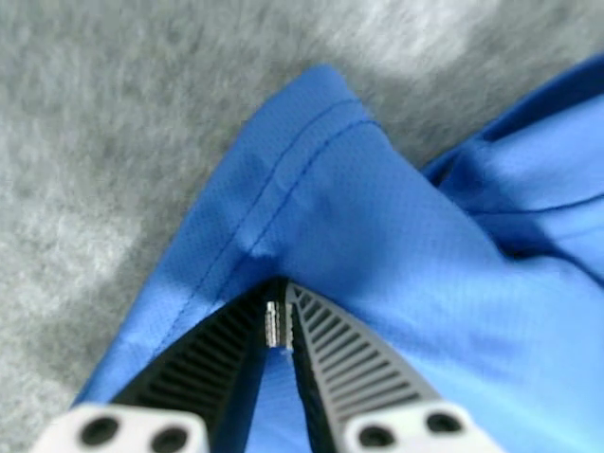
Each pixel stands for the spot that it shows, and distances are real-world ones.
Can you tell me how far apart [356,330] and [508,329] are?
0.159 ft

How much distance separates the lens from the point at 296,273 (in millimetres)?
124

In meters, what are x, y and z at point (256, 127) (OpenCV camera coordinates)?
(-0.012, -0.026, 0.111)

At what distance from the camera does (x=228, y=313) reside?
0.11m

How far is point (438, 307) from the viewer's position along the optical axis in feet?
0.39

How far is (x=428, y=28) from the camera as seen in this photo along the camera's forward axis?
0.339 ft

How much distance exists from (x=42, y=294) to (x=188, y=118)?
0.236 feet

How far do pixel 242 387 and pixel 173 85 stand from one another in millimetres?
74

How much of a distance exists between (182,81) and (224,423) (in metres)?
0.08

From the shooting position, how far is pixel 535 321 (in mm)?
118

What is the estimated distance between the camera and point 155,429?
0.07m

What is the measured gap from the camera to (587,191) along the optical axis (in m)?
0.11

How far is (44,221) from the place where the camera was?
121 millimetres

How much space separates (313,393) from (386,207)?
0.05 meters

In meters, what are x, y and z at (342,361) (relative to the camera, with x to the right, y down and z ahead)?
(0.008, 0.028, 0.090)

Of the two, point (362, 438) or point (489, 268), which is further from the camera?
point (489, 268)

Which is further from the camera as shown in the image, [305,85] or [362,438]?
[305,85]

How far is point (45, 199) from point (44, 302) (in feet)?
0.11

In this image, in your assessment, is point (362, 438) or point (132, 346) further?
point (132, 346)

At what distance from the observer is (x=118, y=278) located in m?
0.13

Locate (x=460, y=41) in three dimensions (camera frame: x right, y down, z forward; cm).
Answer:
(3.8, -4.5, 10.4)
